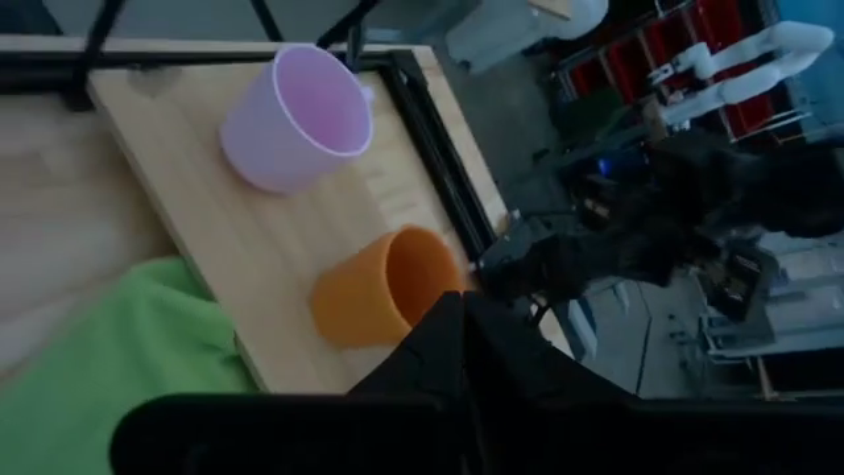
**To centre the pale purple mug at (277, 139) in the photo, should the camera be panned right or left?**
left

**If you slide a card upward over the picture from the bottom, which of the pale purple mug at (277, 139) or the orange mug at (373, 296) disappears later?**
the pale purple mug

